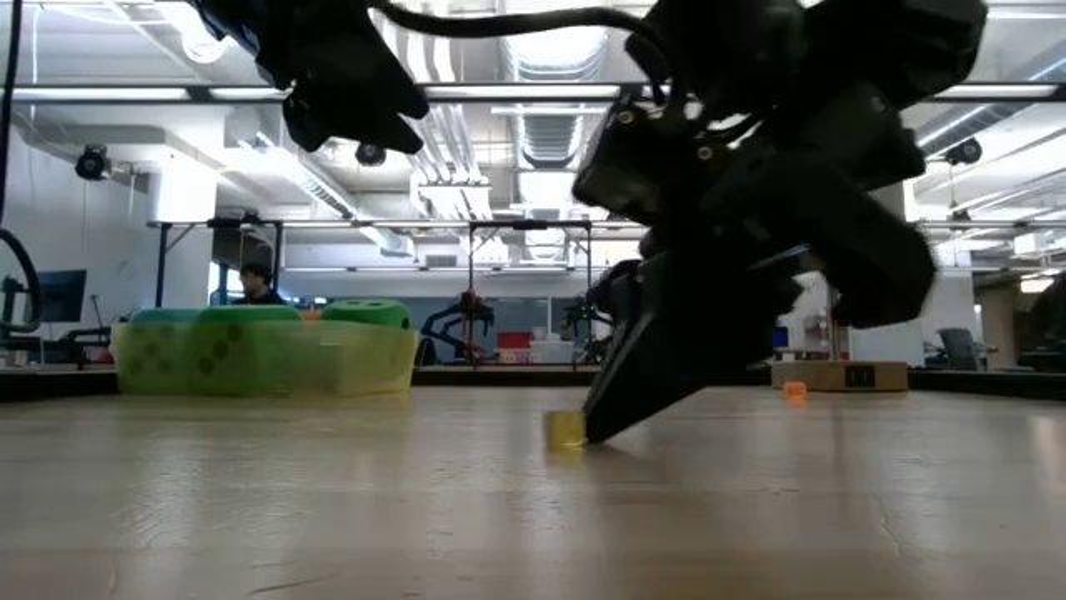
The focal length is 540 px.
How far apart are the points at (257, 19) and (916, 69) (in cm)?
34.5
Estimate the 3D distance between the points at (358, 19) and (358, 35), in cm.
0.8
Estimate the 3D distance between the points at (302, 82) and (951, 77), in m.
0.36
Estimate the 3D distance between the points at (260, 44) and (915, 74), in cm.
34.5
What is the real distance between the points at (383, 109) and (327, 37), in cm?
6.9
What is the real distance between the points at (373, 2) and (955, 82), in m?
0.35
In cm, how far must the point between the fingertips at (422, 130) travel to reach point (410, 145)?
2.3
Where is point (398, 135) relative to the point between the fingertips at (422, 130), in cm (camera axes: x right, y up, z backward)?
-1.9, 0.3, -1.9
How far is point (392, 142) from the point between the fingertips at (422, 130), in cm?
2.9
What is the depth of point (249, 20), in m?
0.30
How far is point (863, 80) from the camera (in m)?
0.27
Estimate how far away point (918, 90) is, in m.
0.26
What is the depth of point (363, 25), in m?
0.30
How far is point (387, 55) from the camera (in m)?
0.31
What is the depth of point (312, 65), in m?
0.30
